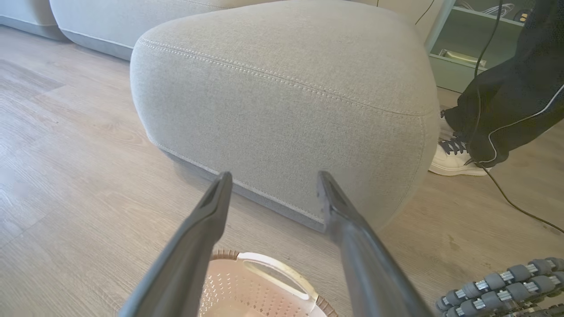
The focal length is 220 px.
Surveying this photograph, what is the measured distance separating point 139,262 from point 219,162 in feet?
0.80

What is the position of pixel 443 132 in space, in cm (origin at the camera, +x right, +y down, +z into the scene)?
(66.8, -8.0, 86.9)

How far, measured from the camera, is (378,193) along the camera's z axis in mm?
312

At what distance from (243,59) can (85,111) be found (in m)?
0.77

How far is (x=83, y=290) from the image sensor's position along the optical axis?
360mm

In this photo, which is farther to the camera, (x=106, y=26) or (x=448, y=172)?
(x=106, y=26)

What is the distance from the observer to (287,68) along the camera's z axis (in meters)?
0.30

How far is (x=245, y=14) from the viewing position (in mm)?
436

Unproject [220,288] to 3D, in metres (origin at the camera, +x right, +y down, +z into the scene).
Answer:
(-0.093, 0.212, 0.333)

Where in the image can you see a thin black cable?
(515, 206)

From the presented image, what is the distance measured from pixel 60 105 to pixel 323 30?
0.96 metres

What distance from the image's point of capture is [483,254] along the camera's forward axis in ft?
1.65

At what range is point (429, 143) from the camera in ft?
0.94

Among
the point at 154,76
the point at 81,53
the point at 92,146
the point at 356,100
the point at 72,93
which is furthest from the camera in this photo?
the point at 81,53

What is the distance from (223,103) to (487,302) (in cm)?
47.4

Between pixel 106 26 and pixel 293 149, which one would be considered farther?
pixel 106 26

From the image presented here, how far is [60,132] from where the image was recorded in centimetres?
65.5

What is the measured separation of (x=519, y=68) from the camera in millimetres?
544
